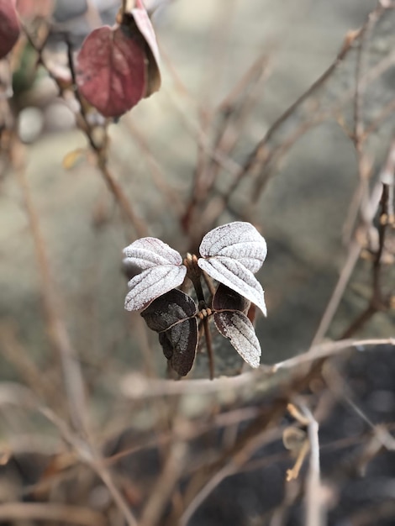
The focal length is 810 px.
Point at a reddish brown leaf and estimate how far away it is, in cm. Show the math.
Position in the image: (112, 70)
Endpoints: (112, 28), (112, 116)
Size in the image = 116 − 28 = 88 px
Actual size ≈ 4.9 cm
Distance = focal length × actual size / size in the image = 810 × 4.9 / 88 = 45.1 cm
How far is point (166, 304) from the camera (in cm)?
37.6
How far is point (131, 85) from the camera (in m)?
0.450
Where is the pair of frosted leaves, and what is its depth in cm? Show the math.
Position in the image: (181, 308)
Endpoints: (127, 308), (261, 265)
Size in the image = √((261 − 127)² + (308 − 265)²) = 141 px
Actual size ≈ 6.5 cm
Distance = focal length × actual size / size in the image = 810 × 6.5 / 141 = 37.3 cm
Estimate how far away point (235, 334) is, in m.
0.373
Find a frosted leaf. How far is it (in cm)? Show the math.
Position in the image: (175, 328)
Endpoints: (166, 293), (186, 374)
Size in the image = √((186 − 166)² + (374 − 293)²) = 83 px
Actual size ≈ 3.9 cm
Distance = focal length × actual size / size in the image = 810 × 3.9 / 83 = 38.1 cm
